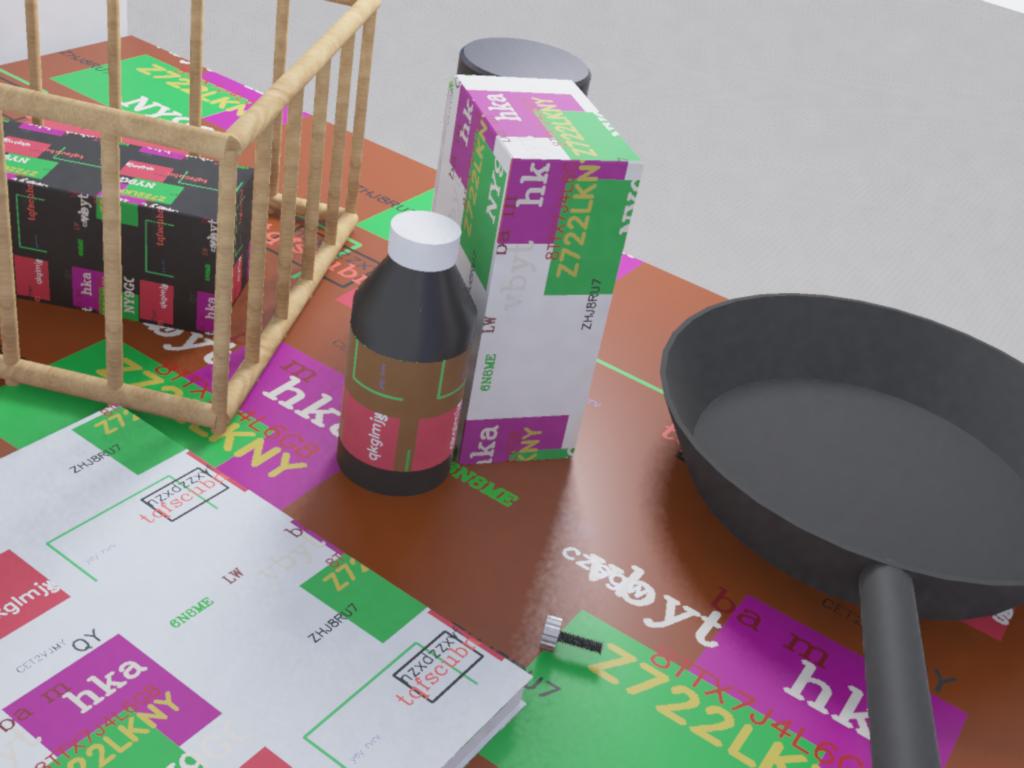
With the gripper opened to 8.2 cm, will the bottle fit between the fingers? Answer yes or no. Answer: Yes.
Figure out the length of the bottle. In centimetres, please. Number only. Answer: 13.3
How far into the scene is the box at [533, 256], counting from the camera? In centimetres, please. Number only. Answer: 53.0
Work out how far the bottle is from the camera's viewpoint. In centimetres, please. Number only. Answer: 52.0
